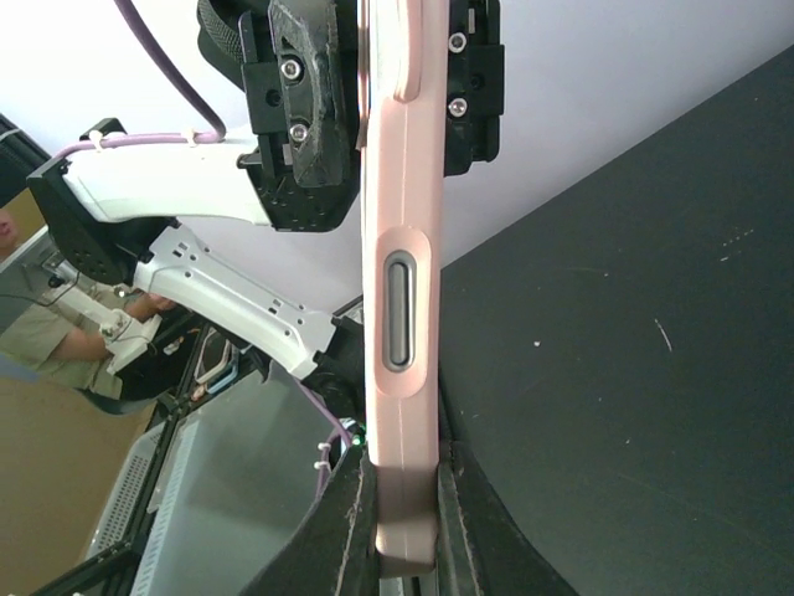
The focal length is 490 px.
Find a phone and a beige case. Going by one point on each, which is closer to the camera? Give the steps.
Phone: pixel (216, 348), depth ≈ 106.4 cm
Beige case: pixel (403, 145), depth ≈ 7.6 cm
Depths: 7.6 < 106.4
Closer to the camera: beige case
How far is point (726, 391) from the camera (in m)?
0.390
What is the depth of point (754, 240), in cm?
46.8
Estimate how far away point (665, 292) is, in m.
0.491
